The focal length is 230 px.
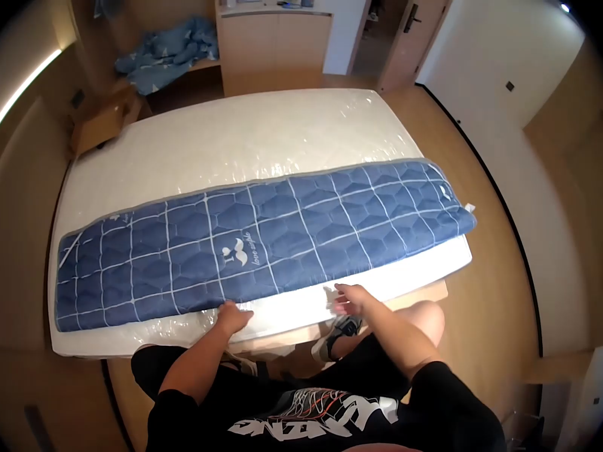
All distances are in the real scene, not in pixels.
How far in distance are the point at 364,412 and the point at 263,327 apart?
0.482 m

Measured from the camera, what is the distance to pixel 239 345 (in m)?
0.805

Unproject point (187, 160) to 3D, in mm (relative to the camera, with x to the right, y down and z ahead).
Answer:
(-462, -275, 846)

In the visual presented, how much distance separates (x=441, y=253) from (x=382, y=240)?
1.080 ft

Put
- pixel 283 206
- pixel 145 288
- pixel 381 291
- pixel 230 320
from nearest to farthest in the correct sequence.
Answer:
1. pixel 230 320
2. pixel 145 288
3. pixel 283 206
4. pixel 381 291

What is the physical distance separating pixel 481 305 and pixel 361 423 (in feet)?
5.102

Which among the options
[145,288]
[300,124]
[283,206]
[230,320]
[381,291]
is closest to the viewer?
[230,320]

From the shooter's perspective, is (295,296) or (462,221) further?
(462,221)

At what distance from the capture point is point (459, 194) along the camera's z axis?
1.572 metres

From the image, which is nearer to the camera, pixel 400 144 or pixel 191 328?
pixel 191 328

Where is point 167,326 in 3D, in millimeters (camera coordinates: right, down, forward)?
(-416, 308, 584)

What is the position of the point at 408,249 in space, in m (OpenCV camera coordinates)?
(0.377, 0.080, 0.758)

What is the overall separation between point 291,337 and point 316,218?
476 mm

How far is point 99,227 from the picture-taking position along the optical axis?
0.615 metres

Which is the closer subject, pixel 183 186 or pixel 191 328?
pixel 191 328

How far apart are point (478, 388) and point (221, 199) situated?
5.734 ft

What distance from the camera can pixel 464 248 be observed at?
838 millimetres

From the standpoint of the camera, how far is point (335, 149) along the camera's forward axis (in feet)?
3.116

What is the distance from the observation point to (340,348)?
2.363 feet

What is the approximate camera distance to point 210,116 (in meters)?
0.952

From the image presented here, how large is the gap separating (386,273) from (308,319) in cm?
38.9

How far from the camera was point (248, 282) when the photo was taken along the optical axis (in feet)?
2.129

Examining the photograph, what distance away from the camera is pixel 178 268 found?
2.082 feet
